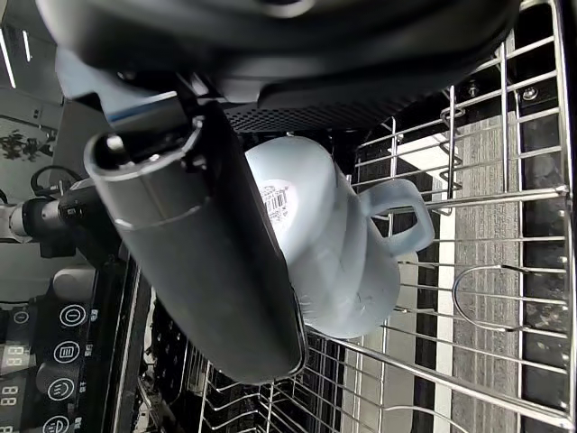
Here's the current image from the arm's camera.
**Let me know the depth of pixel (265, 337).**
8.2 cm

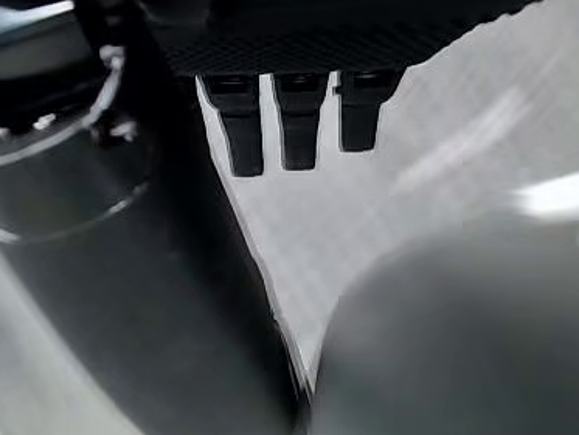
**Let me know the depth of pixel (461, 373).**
12.6 cm

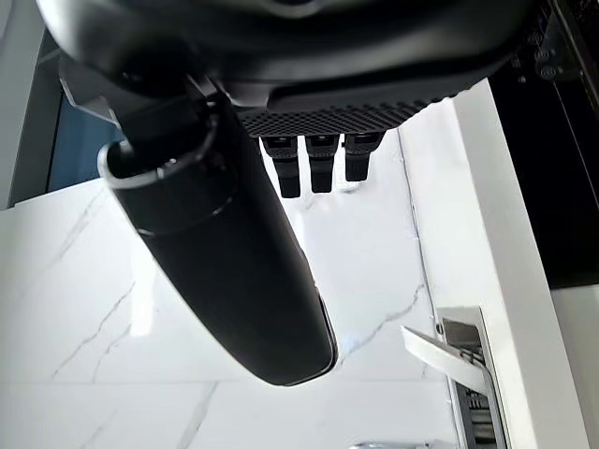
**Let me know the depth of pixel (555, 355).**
24.6 cm

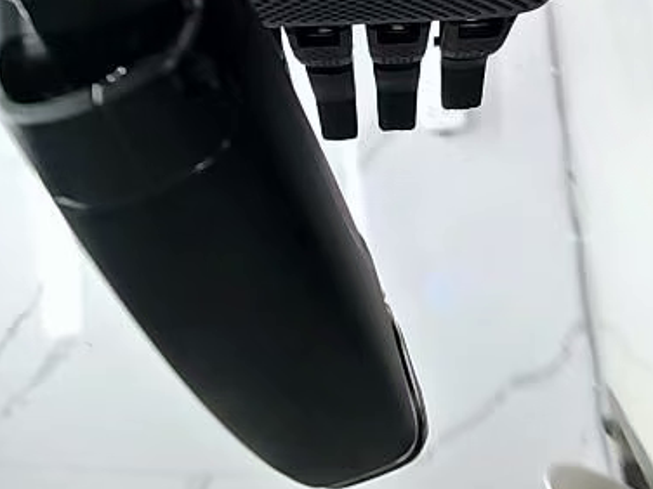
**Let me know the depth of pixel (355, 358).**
7.7 cm

